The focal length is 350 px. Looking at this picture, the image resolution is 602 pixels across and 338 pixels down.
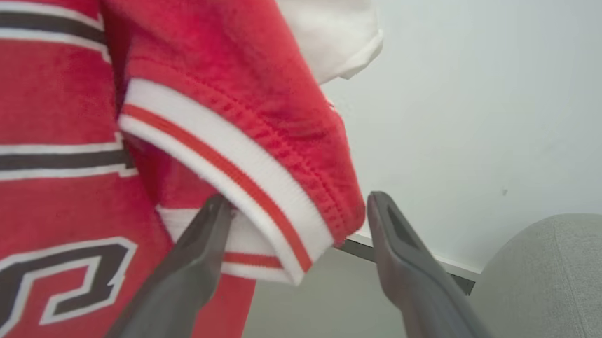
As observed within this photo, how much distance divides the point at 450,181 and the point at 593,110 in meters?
0.23

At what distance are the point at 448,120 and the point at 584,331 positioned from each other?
1.188 feet

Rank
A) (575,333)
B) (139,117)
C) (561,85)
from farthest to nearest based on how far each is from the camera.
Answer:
(561,85)
(575,333)
(139,117)

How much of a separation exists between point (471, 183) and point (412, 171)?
0.10 metres

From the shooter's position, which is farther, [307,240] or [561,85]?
[561,85]

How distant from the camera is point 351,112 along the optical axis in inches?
23.70

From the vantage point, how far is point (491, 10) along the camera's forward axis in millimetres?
456

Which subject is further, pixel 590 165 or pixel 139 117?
pixel 590 165

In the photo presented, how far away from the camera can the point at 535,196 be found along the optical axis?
53.7cm

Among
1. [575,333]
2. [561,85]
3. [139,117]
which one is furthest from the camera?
[561,85]

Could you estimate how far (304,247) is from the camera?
0.341 ft

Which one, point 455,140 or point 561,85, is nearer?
point 561,85

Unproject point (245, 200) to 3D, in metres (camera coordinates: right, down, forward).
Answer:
(-0.016, 0.009, 0.095)

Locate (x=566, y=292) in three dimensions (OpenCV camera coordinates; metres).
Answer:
(0.260, 0.120, 0.298)

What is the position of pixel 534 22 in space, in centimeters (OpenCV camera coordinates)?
(31.8, -20.1, 44.2)

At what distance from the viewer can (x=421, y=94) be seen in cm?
54.3

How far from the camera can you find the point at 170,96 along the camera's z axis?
0.09 m

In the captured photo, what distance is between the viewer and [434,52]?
51.0 centimetres

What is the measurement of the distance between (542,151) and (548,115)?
59 mm

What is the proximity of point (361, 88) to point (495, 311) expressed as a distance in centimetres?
39.3

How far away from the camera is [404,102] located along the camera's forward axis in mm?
560

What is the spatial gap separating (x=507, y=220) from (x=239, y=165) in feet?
2.04

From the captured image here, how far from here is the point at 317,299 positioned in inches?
25.49
